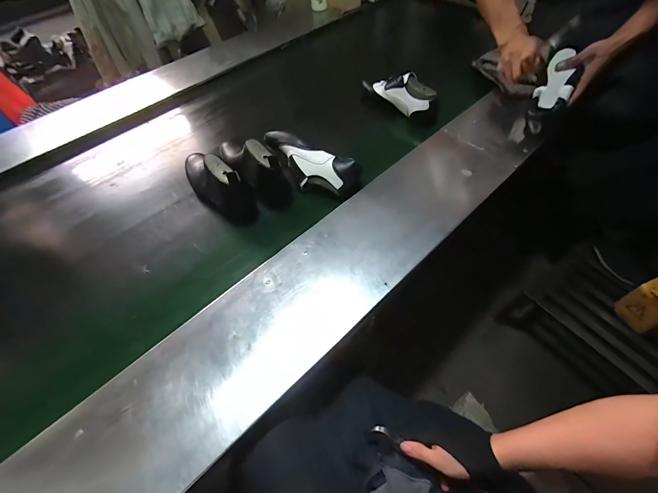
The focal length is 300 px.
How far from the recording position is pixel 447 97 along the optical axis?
1.621m

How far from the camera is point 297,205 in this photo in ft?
2.417

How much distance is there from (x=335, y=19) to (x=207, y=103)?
76.4cm

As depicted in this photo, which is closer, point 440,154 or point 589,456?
point 589,456

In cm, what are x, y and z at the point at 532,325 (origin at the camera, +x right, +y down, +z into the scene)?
(78.8, 30.6, 117.9)

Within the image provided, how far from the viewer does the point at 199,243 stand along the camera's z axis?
0.677 m

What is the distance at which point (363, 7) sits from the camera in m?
1.402

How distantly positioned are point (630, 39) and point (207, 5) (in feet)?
5.003

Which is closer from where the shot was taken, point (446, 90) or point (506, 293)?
point (506, 293)

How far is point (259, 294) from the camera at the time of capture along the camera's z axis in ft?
1.905

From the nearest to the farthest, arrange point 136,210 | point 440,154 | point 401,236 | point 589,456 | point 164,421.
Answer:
point 589,456
point 164,421
point 401,236
point 136,210
point 440,154

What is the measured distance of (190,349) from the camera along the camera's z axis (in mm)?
535

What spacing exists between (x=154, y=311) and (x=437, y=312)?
1048mm

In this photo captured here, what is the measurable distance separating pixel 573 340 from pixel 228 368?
1.223 meters

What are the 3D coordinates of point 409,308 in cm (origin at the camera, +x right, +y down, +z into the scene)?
(33.4, 26.0, 127.3)

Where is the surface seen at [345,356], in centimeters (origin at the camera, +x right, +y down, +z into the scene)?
(3.3, 22.5, 62.3)

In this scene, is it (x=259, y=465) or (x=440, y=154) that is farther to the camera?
(x=440, y=154)

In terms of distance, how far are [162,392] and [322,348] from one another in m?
0.266

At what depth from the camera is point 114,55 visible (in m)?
1.459

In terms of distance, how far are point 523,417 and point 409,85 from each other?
1.243m

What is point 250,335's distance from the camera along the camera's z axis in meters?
0.538

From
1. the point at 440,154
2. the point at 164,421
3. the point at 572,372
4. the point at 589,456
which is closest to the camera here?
the point at 589,456

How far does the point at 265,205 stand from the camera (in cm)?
74.3
